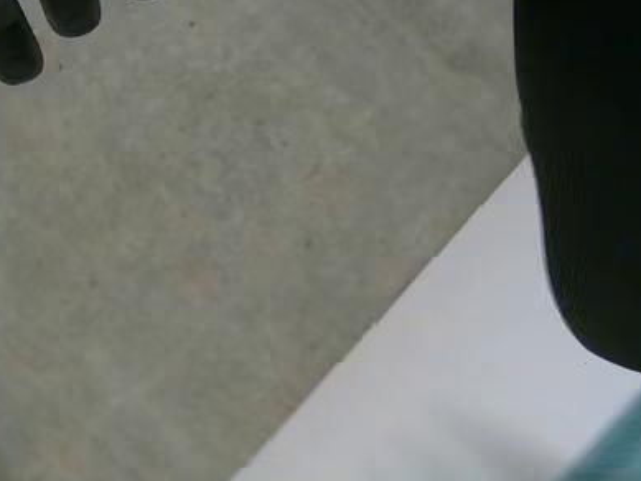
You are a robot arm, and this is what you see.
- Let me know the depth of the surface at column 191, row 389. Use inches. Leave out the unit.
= 24
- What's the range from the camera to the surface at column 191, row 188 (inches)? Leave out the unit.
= 23
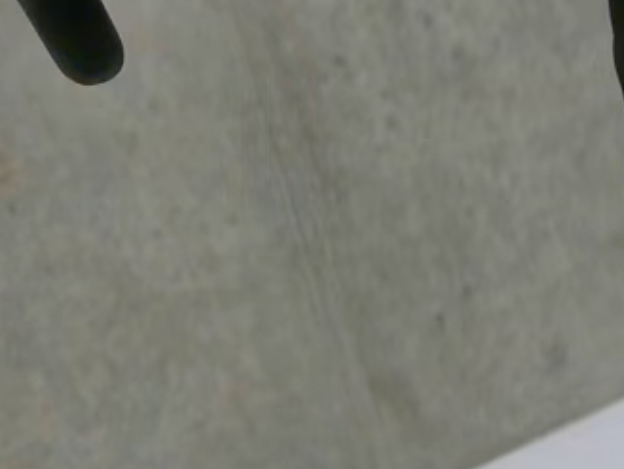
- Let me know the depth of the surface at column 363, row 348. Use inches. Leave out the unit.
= 29
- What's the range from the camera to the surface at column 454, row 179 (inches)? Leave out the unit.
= 29
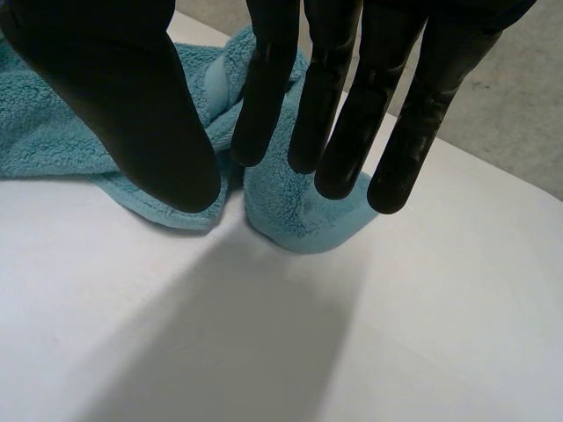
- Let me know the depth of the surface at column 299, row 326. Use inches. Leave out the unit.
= 11
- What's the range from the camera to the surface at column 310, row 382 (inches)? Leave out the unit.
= 10
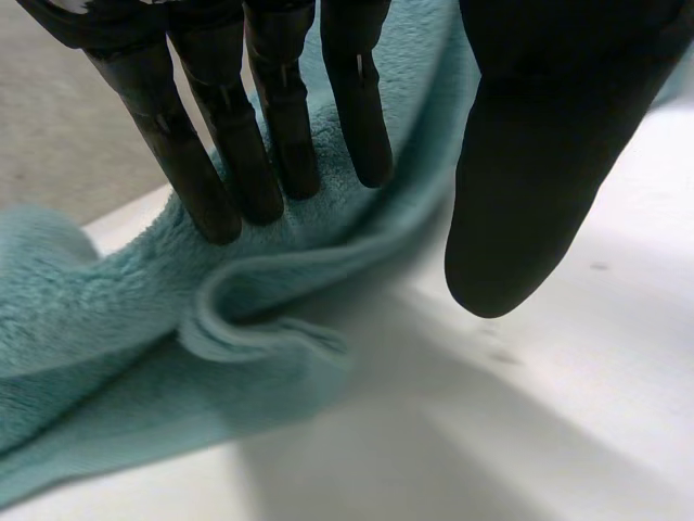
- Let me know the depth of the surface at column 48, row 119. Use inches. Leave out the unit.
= 24
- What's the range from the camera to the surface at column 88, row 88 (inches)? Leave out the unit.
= 24
